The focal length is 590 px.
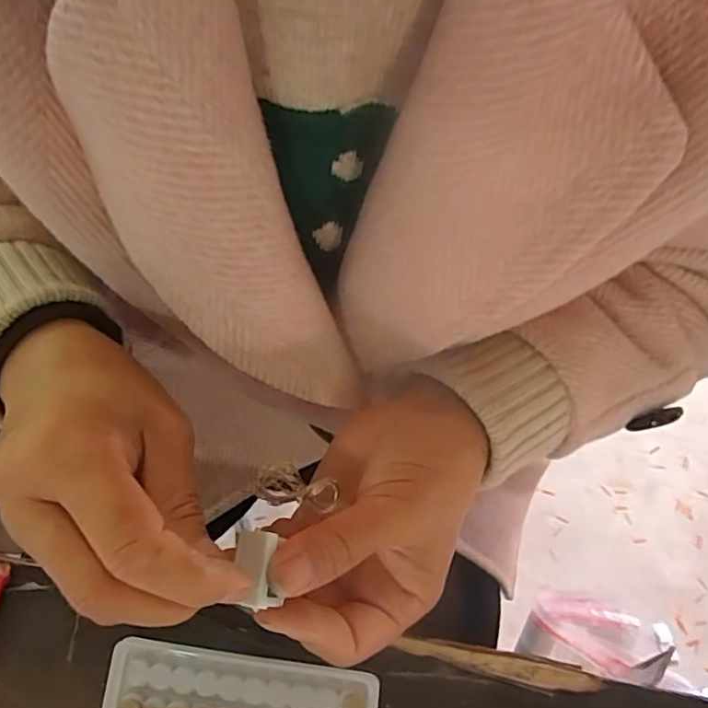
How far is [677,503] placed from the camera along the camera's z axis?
41.81 inches

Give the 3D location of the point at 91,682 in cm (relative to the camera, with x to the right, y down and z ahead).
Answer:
(-13.4, 16.8, 26.9)

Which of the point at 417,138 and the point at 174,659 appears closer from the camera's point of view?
the point at 417,138

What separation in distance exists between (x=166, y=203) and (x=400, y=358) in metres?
0.127

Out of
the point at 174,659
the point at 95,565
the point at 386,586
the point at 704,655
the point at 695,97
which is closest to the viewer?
the point at 95,565

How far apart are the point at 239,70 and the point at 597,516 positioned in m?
1.044

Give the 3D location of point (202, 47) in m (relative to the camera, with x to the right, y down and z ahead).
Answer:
(-0.045, -0.086, 0.180)

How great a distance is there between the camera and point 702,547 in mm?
1024

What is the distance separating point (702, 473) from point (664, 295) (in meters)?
0.934

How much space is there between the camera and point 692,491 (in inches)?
41.95

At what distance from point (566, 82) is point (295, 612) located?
0.637 feet

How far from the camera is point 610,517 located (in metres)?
1.052

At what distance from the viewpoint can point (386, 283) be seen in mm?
247

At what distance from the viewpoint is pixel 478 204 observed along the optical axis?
0.729 ft

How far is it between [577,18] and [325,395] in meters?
0.156

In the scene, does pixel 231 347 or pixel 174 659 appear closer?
pixel 231 347

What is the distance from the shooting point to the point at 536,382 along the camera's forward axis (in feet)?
0.912

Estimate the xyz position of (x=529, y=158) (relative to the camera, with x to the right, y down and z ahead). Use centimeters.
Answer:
(5.7, -6.3, 21.6)

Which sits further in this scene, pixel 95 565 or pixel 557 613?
pixel 557 613

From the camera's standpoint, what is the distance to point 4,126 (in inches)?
8.14

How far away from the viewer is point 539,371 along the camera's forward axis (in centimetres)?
28.1

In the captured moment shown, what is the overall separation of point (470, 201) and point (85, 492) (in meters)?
0.161

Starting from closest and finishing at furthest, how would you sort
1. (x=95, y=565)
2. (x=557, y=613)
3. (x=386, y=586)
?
1. (x=95, y=565)
2. (x=386, y=586)
3. (x=557, y=613)
